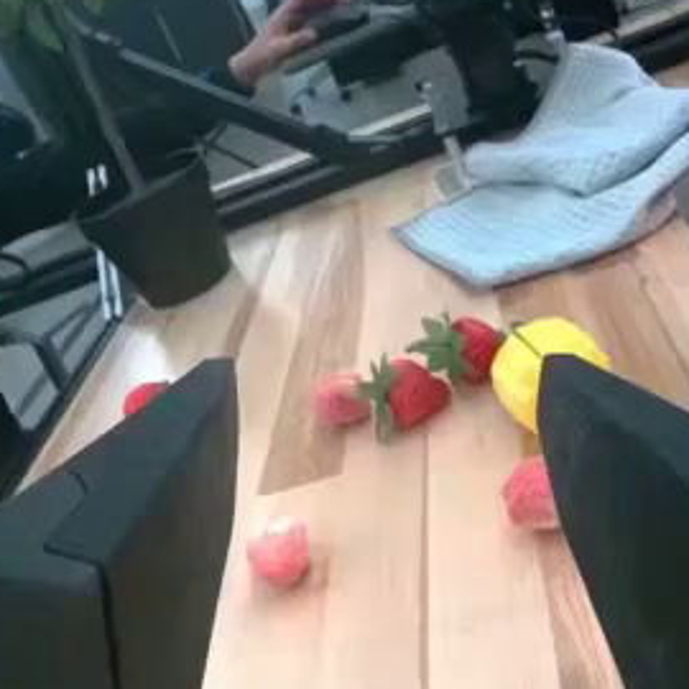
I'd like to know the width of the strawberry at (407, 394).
3.2 centimeters
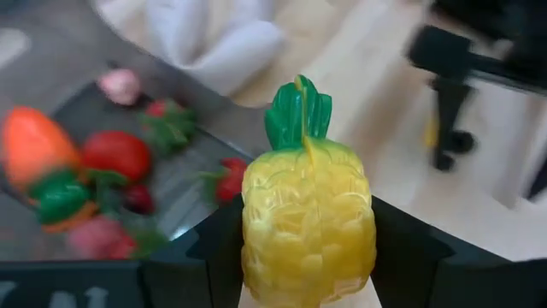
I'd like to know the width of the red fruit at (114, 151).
2.8 centimeters
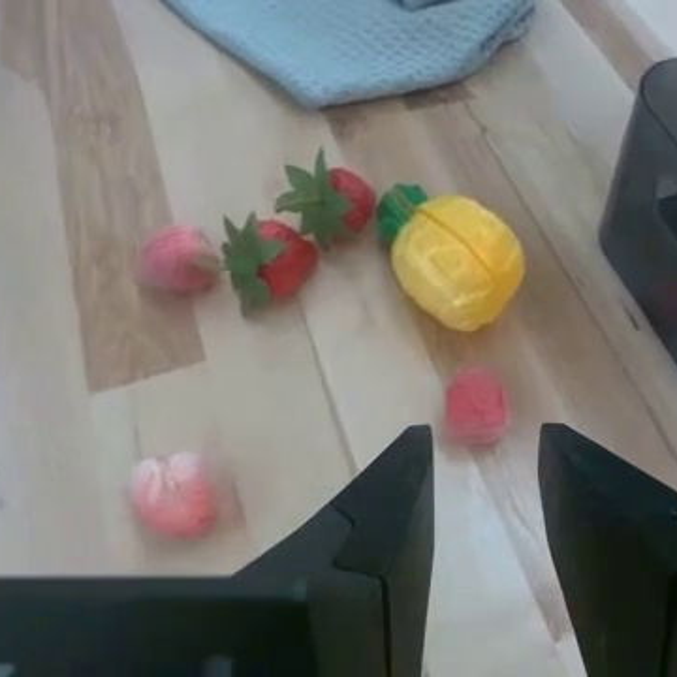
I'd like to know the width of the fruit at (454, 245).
4.6 centimeters
